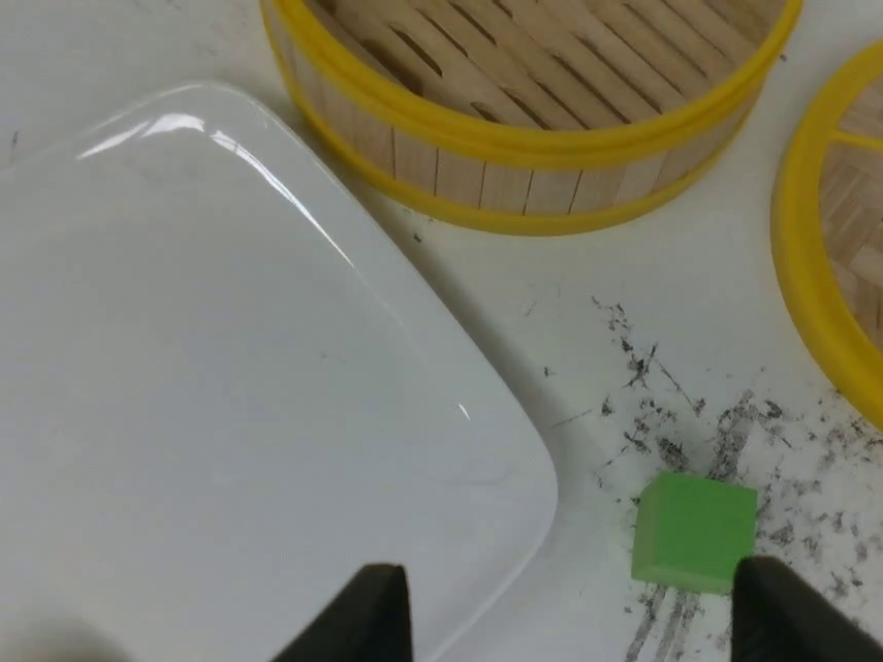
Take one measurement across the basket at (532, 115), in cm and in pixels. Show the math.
Physical size ≈ 17.9 cm
Edges: (307, 117), (746, 117)
Size in pixels = 746 - 307 = 439 px
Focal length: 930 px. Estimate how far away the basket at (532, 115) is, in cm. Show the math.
Depth = focal length * physical size / size in pixels = 930 * 17.9 / 439 = 37.9 cm
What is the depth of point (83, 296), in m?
0.36
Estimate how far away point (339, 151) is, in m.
0.39
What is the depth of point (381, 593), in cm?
10.5
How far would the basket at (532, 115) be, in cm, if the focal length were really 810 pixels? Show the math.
Depth = focal length * physical size / size in pixels = 810 * 17.9 / 439 = 33.0 cm
